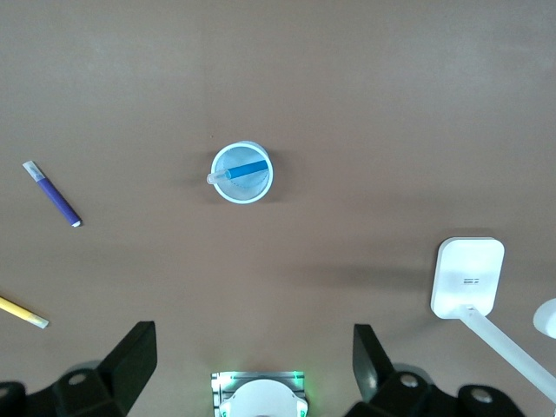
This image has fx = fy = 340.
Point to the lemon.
I'd need a view that shows the lemon, and this one doesn't.
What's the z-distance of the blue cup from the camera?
It's about 52.6 centimetres away.
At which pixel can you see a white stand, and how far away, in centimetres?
(467, 276), 64.0 centimetres
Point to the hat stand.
The camera can't see the hat stand from here.
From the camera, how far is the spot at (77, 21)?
Roughly 51.8 centimetres.
